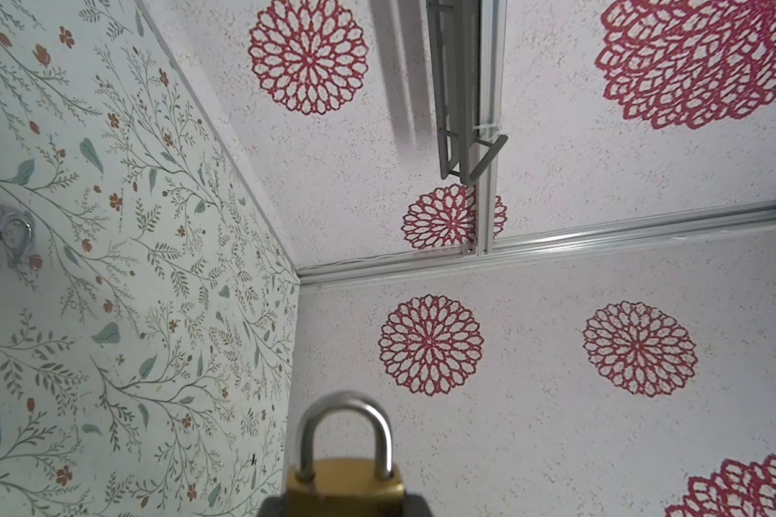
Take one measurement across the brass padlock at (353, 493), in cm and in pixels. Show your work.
True size ≈ 2.4 cm
Opposite edges: (286, 487), (403, 498)
Size in the image = √((403 - 286)² + (498 - 487)²) = 118 px
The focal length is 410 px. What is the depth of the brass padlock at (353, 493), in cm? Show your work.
Depth = focal length × true size / size in the image = 410 × 2.4 / 118 = 8.3 cm
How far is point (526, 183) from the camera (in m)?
0.741
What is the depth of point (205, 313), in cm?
55.3
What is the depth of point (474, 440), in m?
0.727
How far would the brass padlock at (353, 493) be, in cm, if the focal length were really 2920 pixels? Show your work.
Depth = focal length × true size / size in the image = 2920 × 2.4 / 118 = 59.4 cm
